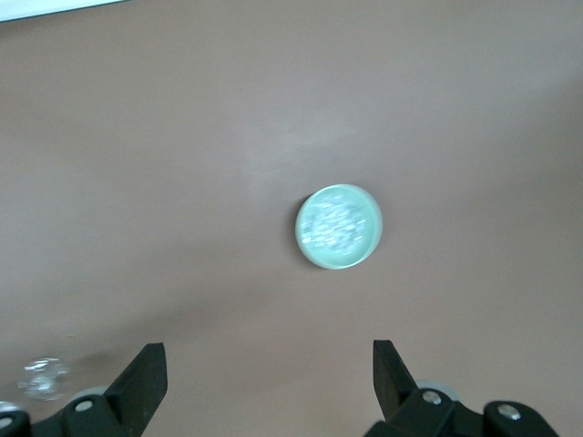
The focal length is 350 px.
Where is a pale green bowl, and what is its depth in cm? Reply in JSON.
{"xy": [361, 213], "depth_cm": 59.2}
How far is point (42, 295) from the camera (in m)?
0.552
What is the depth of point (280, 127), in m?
0.591
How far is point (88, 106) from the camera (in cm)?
54.4
